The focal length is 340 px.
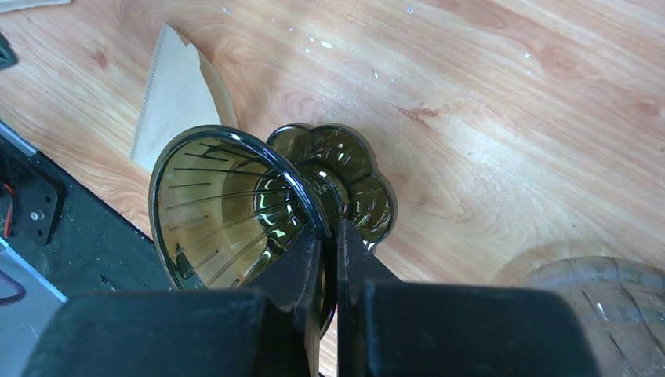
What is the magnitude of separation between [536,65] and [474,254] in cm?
11.3

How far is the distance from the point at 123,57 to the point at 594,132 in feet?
1.079

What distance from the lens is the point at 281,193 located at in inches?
7.37

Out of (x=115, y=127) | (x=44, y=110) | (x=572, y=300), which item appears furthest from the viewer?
(x=44, y=110)

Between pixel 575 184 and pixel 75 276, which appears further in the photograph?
pixel 75 276

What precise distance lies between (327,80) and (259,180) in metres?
0.083

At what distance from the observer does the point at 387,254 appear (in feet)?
0.742

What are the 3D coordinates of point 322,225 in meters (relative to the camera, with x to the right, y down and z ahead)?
(-0.002, 0.013, 0.118)

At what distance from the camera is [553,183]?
18.7 centimetres

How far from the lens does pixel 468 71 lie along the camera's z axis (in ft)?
0.625

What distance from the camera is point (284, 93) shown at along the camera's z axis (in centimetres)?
22.9

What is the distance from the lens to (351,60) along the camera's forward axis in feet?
0.691

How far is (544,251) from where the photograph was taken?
0.194m

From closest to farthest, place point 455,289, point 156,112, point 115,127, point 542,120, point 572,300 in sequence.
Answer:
point 455,289, point 572,300, point 542,120, point 156,112, point 115,127

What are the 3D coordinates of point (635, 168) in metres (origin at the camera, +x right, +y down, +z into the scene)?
(0.159, -0.009, 0.173)

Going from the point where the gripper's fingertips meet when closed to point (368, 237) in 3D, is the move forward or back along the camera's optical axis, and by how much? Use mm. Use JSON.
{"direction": "forward", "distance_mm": 31}

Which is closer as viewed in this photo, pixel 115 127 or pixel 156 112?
pixel 156 112

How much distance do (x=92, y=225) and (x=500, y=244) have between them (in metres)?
0.344

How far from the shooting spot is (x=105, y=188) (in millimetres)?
302

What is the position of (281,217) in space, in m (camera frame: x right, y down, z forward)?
(-0.027, 0.018, 0.190)

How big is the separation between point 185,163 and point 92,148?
20.5 cm

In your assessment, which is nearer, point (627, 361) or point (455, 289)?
point (455, 289)

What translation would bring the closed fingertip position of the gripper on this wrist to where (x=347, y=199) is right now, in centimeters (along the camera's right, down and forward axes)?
(1.6, -1.1, 3.0)

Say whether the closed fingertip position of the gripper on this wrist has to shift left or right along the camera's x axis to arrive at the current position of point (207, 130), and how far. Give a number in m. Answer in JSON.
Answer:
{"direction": "left", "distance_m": 0.042}

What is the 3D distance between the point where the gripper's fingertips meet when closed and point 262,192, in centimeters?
5.0

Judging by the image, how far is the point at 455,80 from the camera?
0.635ft

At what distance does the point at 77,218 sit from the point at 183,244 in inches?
8.69
